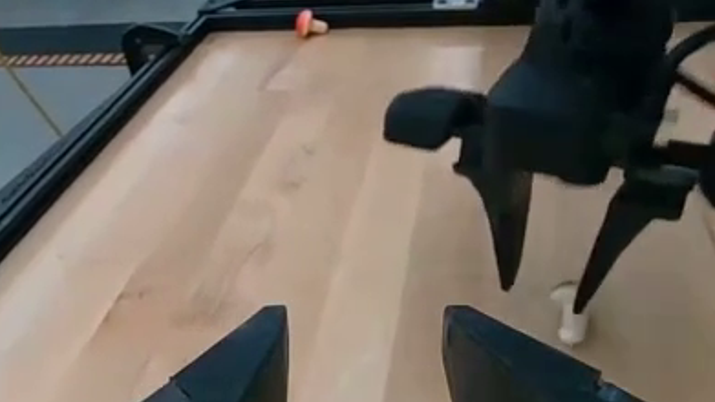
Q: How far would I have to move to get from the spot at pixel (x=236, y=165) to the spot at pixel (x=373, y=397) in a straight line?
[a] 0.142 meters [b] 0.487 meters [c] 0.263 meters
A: [c] 0.263 meters
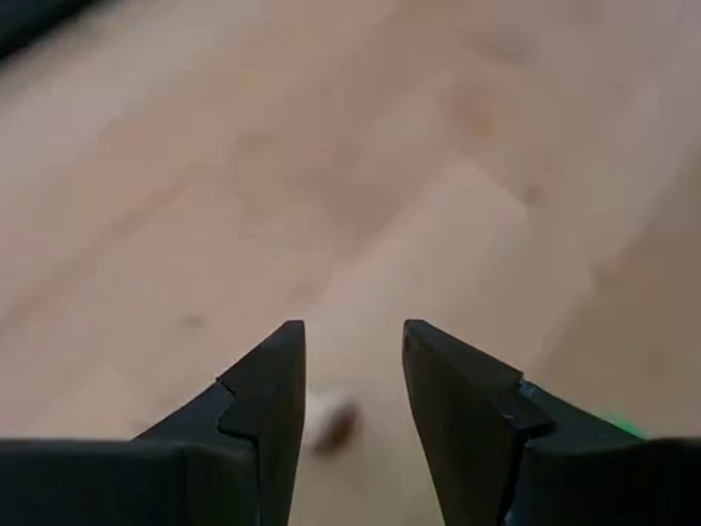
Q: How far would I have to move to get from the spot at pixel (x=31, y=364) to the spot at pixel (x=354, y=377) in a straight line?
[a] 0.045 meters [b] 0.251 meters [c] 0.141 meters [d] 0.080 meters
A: [c] 0.141 meters
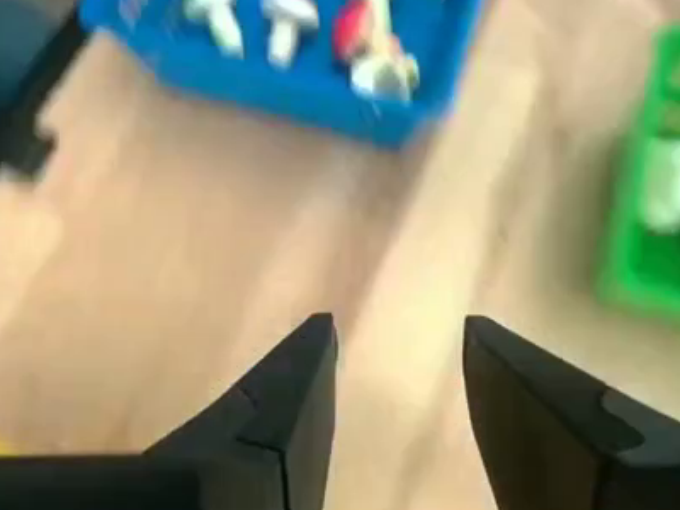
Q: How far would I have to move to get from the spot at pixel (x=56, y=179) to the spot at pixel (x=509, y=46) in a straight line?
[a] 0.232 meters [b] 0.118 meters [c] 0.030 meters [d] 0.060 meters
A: [a] 0.232 meters
